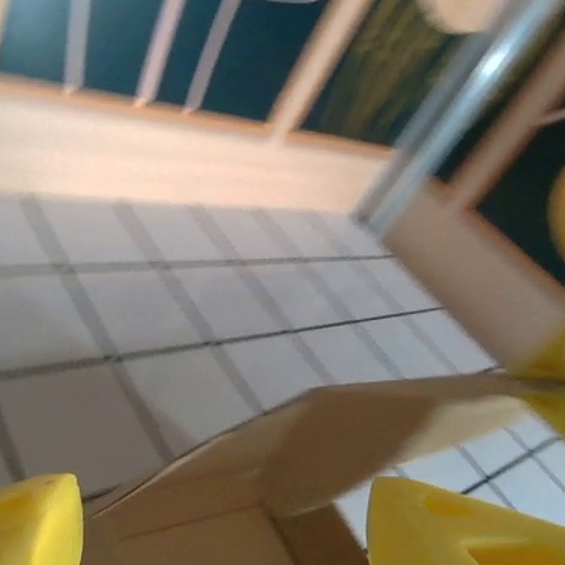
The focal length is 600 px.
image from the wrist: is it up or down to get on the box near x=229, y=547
I'd say down.

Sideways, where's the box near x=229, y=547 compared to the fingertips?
About 6 millimetres to the right.

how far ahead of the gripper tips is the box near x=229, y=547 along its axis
189 millimetres from the fingertips.

